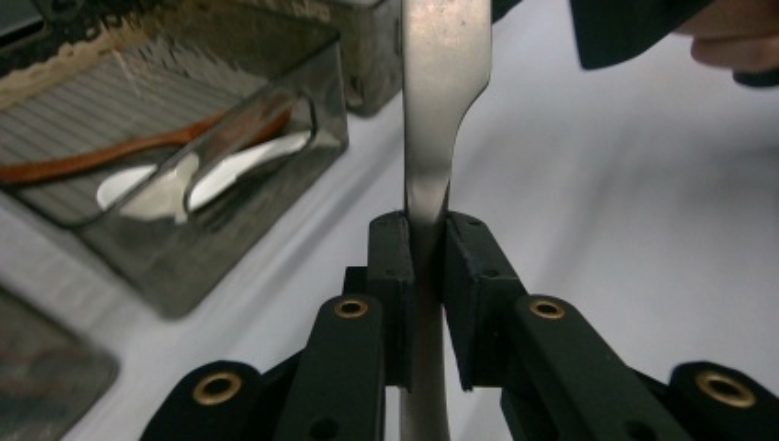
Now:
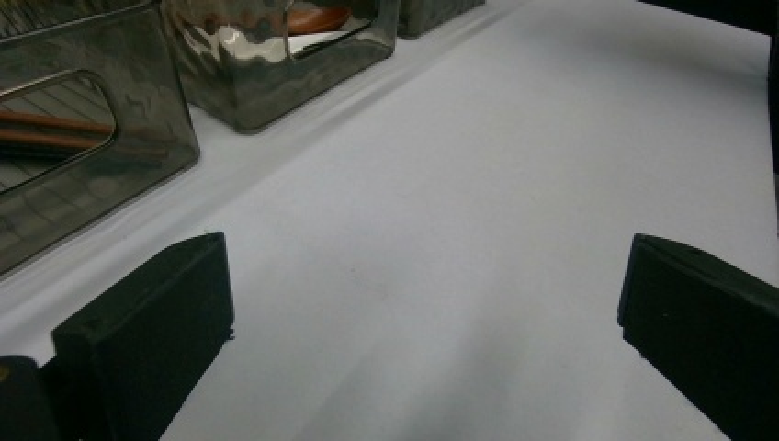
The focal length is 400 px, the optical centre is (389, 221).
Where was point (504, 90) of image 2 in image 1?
[480, 186]
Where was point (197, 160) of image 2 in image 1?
[117, 374]
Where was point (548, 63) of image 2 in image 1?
[533, 127]
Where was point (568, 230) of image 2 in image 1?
hidden
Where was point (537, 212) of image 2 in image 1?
hidden
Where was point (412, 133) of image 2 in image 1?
hidden
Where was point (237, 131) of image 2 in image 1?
[166, 315]
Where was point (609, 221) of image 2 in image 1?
hidden
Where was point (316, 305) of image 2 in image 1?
out of view
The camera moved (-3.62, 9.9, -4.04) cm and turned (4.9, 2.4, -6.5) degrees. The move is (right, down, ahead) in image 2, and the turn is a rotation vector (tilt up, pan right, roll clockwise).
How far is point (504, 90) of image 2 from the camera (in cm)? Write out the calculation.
Same point in image 1: (480, 186)
Lens distortion: small
With the camera's turn undone = (480, 186) rotated by (-4.9, -2.4, 6.5) degrees = (464, 230)
Parallax in y = 230 - 90 = 140 px
Pixels from centre = 230 - 221 = 9 px
Depth = (focal length · move down - pixels from centre · move ahead) / parallax = (400 · 9.9 - 9 · (-4.04)) / 140 = (3960 - (-36.36)) / 140 = 3996.36 / 140 = 28.5 cm
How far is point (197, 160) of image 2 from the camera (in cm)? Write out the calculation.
Same point in image 1: (117, 374)
Lens distortion: small
With the camera's turn undone = (117, 374) rotated by (-4.9, -2.4, 6.5) degrees = (63, 385)
Parallax in y = 385 - 160 = 225 px
Pixels from centre = 385 - 221 = 164 px
Depth = (focal length · move down - pixels from centre · move ahead) / parallax = (400 · 9.9 - 164 · (-4.04)) / 225 = (3960 - (-662.56)) / 225 = 4622.56 / 225 = 20.5 cm
